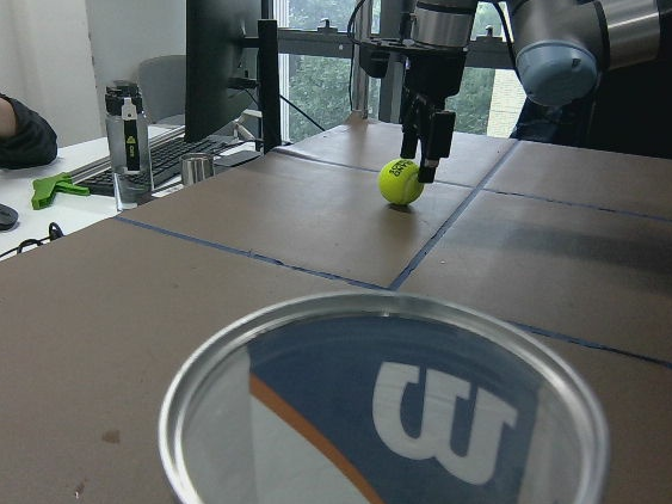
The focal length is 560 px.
Question: Tell me how far into the scene the spot at (x=5, y=20) sits, measured from the camera. [cm] Just the number.
Answer: 219.5

Question: Quick one: depth of the spot at (x=647, y=160) in cm? Just the number.
Answer: 111.0

Question: The spot at (x=647, y=160) is how far from the spot at (x=554, y=178) in cm? Just the number.
Answer: 27.8

Question: quick q: the spot at (x=20, y=263) under 40 cm from the cam? True or false?
Answer: false

